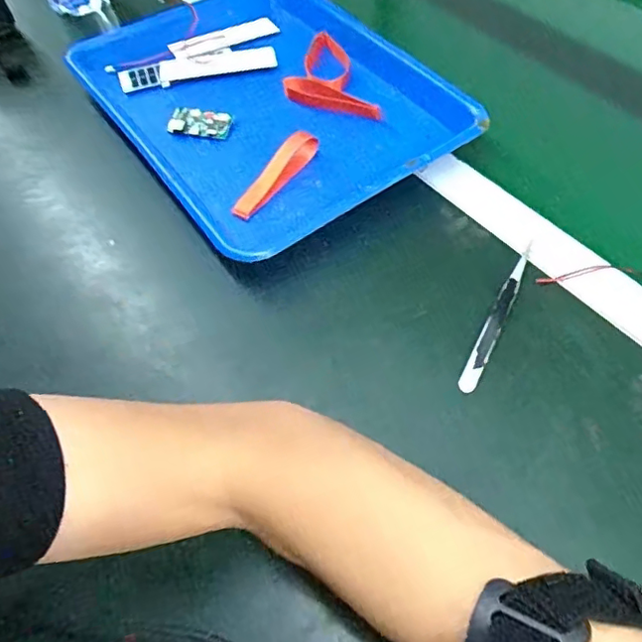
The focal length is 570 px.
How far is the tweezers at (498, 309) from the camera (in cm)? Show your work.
Edge pixels: (531, 243), (463, 393)
True span across the view ≈ 11.1 cm
Span in pixels = sqrt((531 - 463)^2 + (393 - 243)^2) = 165 px
Distance from the camera = focal length * true span / span in pixels = 570 * 11.1 / 165 = 38.3 cm
